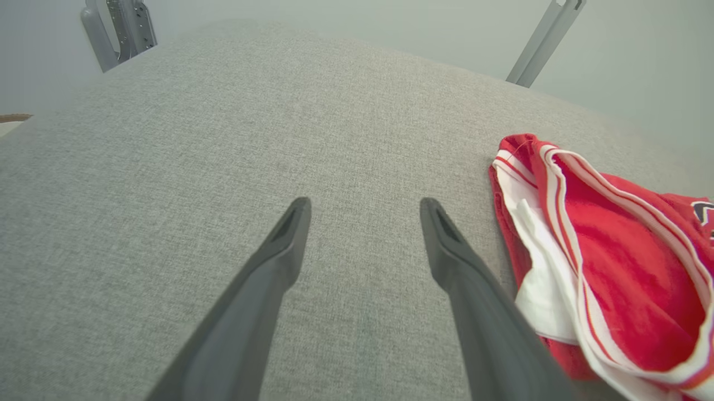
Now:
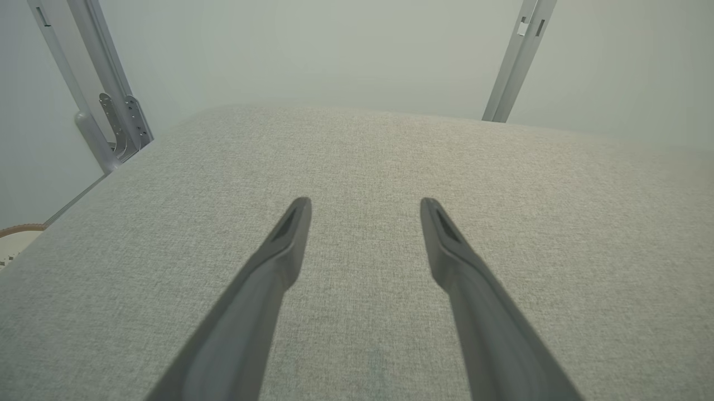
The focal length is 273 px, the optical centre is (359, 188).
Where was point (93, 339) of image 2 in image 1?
[115, 191]
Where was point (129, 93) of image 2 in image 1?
[140, 1]
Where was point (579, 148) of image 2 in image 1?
[598, 120]
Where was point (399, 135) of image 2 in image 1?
[428, 73]
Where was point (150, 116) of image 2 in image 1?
[159, 28]
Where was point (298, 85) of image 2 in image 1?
[321, 18]
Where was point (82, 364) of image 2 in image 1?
[102, 211]
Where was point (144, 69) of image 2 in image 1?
out of view
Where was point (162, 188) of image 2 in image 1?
[184, 75]
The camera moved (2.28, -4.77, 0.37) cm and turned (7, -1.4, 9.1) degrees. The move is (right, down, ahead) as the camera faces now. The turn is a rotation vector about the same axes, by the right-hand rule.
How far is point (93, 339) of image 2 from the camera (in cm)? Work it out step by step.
In image 1: (115, 191)
Lens distortion: too large to triangulate
Estimated depth ≈ 15.2 cm
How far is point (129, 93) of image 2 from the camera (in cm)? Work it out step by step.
In image 1: (140, 1)
Lens distortion: too large to triangulate
Estimated depth ≈ 75.1 cm
